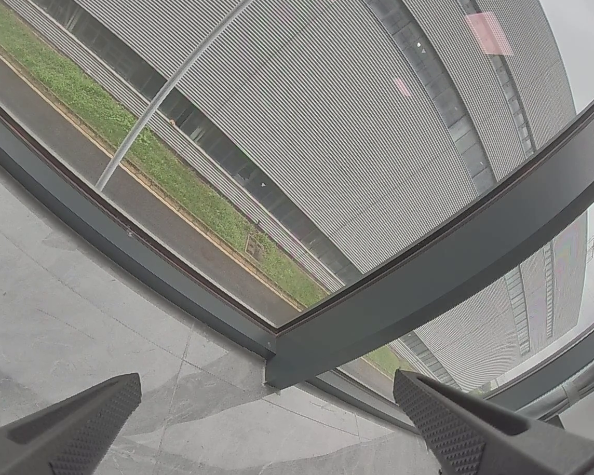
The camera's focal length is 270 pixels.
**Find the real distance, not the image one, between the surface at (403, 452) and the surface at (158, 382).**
1.210 metres.

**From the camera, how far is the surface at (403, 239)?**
0.628 metres.

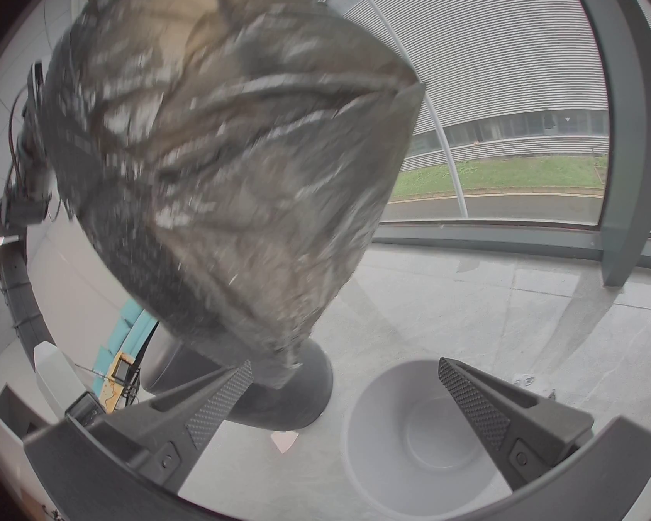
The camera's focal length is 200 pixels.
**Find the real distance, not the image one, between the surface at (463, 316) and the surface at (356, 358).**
0.320 metres.

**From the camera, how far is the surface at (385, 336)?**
0.534 metres.

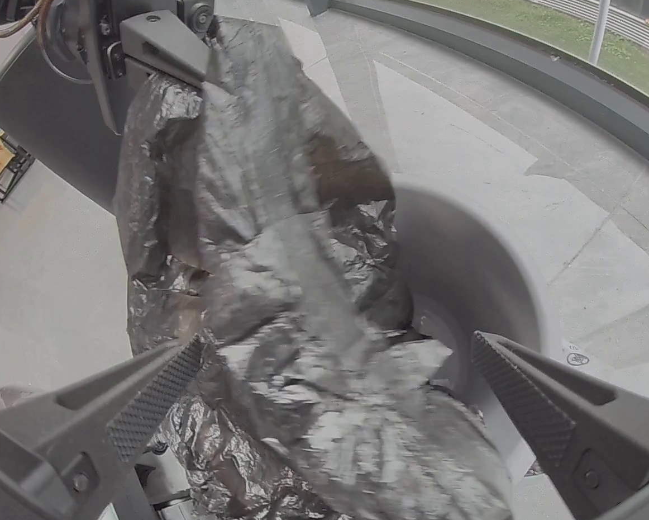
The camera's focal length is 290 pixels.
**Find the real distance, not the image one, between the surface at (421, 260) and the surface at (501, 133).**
0.342 metres.

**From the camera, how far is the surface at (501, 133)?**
0.400 metres.

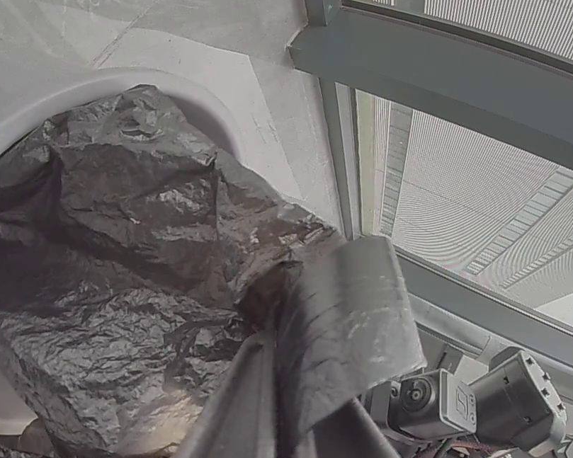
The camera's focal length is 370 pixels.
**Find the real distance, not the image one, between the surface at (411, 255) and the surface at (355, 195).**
0.596 metres.

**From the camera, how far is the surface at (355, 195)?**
1.338 metres.

